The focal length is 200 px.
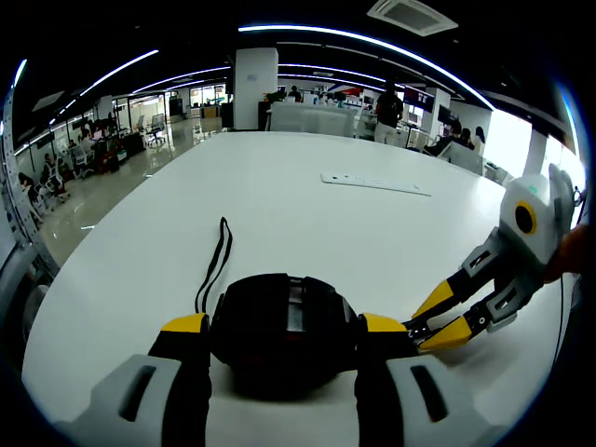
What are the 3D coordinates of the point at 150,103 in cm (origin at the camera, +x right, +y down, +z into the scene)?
(-414.3, -356.6, 378.8)

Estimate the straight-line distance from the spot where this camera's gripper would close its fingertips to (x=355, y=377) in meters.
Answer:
0.080

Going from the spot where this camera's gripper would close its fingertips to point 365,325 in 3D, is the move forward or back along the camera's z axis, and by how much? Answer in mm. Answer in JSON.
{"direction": "back", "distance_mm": 27}

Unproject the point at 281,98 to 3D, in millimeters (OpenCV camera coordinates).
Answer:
(-181, -2231, 2929)

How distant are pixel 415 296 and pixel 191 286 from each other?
0.248 metres

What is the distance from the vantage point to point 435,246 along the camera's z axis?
0.254 meters

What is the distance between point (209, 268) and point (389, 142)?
10.199 ft

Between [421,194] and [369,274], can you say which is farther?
[421,194]

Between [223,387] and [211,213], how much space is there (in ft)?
0.808

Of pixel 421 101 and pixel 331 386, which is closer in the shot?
pixel 331 386

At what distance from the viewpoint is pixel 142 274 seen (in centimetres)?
18.3

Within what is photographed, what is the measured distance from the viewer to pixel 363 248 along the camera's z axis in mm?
246

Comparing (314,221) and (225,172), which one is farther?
(225,172)

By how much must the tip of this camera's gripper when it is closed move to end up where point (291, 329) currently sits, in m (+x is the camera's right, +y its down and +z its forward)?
(-0.004, -0.014, -0.039)

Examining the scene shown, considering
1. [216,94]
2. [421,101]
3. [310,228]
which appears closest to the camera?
[310,228]

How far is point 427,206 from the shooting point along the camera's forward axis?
36.5 centimetres

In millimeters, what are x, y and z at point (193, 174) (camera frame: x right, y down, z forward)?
(-238, -123, 421)

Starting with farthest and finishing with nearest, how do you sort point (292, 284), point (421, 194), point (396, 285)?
1. point (421, 194)
2. point (396, 285)
3. point (292, 284)

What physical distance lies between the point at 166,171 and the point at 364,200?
498 millimetres

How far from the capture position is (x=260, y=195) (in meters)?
0.347

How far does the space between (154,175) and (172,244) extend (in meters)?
0.329

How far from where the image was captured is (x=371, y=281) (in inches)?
7.92

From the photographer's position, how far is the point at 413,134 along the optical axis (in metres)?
3.150

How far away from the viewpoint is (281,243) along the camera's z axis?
24.6cm

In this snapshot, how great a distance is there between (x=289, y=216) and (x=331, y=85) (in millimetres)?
6515

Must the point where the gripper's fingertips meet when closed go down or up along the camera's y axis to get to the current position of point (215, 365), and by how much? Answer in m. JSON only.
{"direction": "down", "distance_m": 0.054}

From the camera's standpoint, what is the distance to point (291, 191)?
0.363 m
